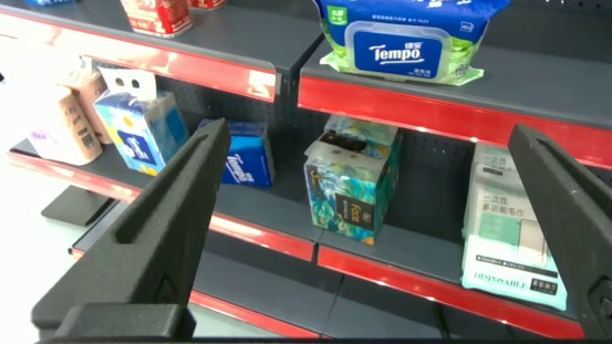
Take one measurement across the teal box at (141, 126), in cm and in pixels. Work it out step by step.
Real size ~ 15.1 cm
Opposite edges: (114, 142), (178, 107)
Size in the image = sqrt((178 - 114)**2 + (142 - 107)**2) = 73 px
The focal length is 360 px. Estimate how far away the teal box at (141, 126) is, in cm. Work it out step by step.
Distance from the camera = focal length * real size / size in the image = 360 * 15.1 / 73 = 74.5 cm
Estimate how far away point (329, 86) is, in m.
0.42
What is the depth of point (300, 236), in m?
0.69
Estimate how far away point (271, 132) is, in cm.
90.3
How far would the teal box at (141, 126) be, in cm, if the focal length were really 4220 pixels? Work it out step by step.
Distance from the camera = focal length * real size / size in the image = 4220 * 15.1 / 73 = 872.9 cm
